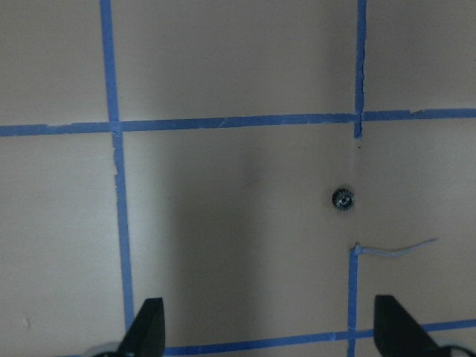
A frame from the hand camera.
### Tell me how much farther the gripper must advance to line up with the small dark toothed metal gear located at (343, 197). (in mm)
204 millimetres.

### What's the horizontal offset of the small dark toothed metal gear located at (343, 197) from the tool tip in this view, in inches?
3.7 inches right.

